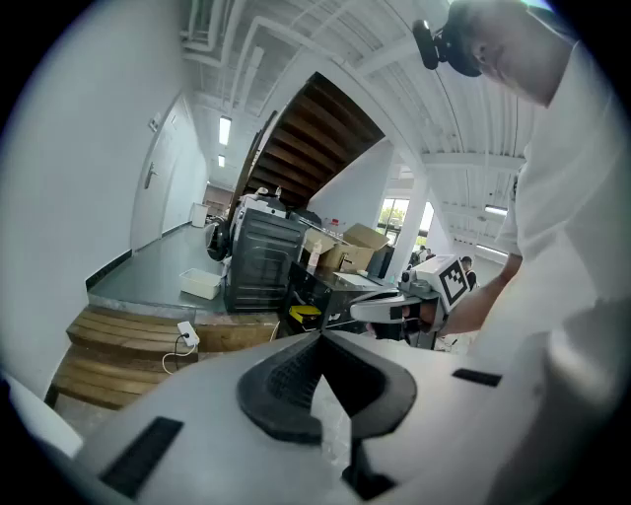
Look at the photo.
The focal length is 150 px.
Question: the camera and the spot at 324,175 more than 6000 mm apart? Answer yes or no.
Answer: No.

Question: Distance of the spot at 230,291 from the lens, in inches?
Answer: About 40.6 in.

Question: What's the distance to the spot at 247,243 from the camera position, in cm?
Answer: About 101.4 cm.

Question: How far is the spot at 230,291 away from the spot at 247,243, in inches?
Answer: About 16.0 in.

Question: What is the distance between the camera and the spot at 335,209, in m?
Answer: About 2.384 m.

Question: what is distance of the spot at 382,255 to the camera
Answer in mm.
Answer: About 2279 mm.

